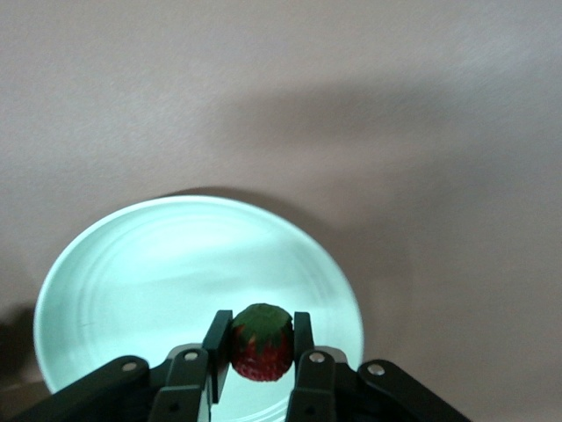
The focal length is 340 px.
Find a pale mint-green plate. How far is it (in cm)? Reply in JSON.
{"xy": [132, 272], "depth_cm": 21.5}
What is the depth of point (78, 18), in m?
0.18
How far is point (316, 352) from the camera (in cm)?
11.9
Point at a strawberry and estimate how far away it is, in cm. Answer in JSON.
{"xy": [261, 345], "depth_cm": 14.0}
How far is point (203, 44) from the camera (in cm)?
18.6
